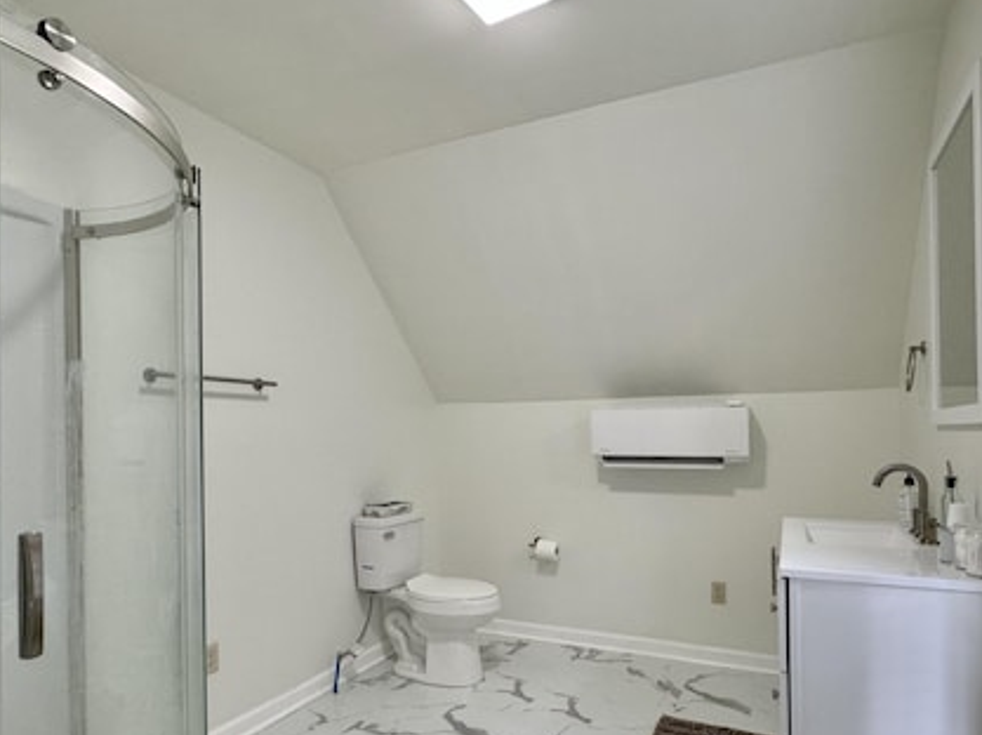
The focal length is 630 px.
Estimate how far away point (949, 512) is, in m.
1.536
